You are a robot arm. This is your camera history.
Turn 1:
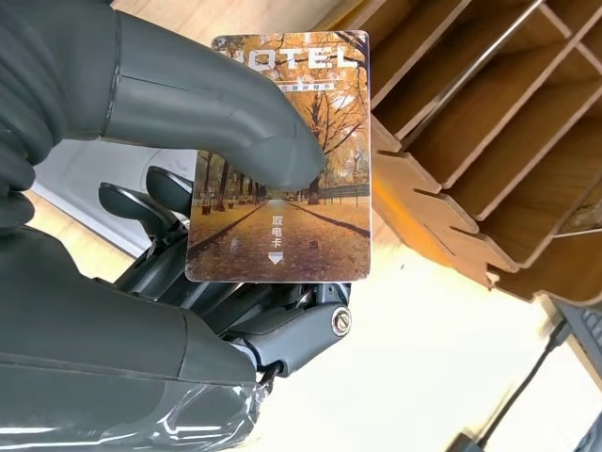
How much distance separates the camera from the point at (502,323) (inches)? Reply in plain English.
About 14.6 inches.
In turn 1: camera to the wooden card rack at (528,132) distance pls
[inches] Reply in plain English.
Roughly 7.9 inches.
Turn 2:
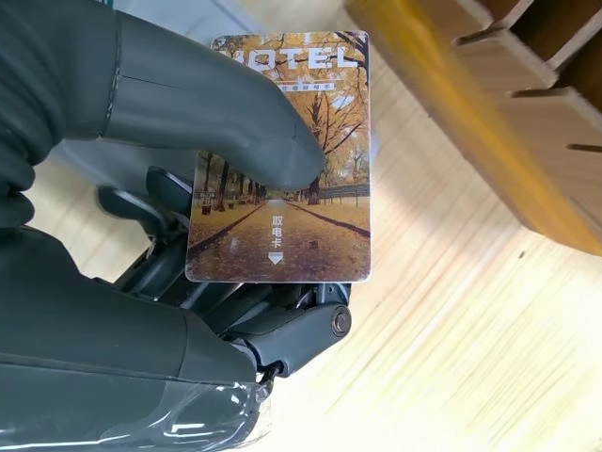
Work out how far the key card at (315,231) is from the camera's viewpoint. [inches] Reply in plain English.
That's 4.8 inches.
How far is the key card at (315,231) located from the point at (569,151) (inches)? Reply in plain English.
That's roughly 3.7 inches.
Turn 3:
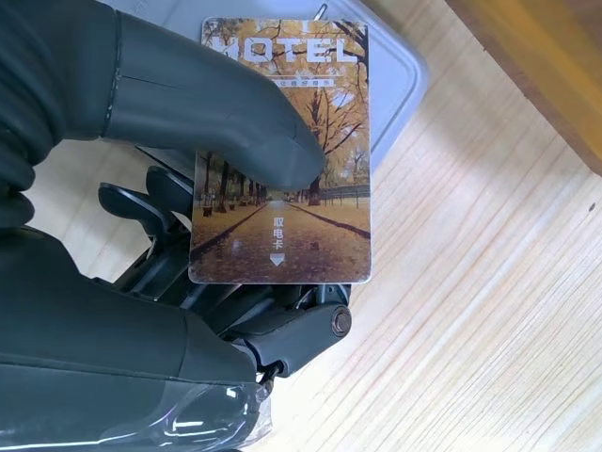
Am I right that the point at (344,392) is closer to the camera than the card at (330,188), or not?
No.
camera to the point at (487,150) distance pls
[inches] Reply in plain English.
That's 7.8 inches.
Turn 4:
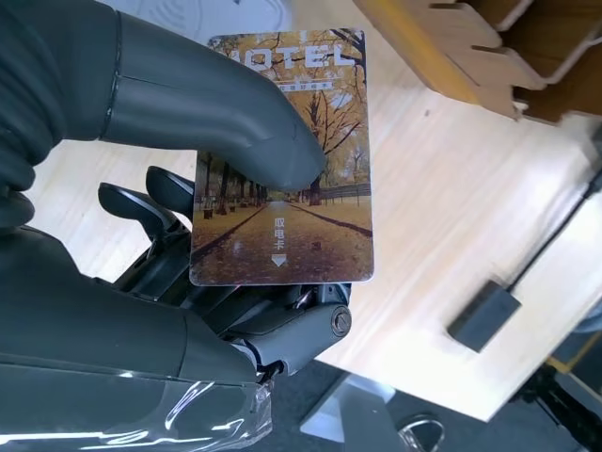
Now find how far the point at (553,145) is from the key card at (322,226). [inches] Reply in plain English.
12.7 inches
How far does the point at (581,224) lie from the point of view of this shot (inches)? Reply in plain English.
The camera is 16.0 inches from the point at (581,224).
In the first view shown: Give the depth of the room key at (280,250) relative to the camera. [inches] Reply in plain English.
Roughly 4.9 inches.
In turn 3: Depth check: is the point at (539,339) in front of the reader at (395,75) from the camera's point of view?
No.
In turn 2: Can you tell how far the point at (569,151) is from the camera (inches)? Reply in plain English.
Estimated at 5.4 inches.
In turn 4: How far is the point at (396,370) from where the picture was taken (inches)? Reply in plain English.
The camera is 16.1 inches from the point at (396,370).
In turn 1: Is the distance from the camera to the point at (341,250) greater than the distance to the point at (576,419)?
No.
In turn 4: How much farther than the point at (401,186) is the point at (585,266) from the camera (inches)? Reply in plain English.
The point at (585,266) sits 4.7 inches further back.
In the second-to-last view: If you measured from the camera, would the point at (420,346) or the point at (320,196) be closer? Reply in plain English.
The point at (320,196), by the look of it.
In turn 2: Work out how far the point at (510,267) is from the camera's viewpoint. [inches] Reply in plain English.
Maybe 9.7 inches.
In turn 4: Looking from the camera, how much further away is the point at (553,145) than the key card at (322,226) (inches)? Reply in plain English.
9.0 inches more distance.
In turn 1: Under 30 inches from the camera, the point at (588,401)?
Yes.
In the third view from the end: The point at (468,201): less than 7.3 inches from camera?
No.
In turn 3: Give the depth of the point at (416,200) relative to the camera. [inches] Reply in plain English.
The depth is 7.8 inches.
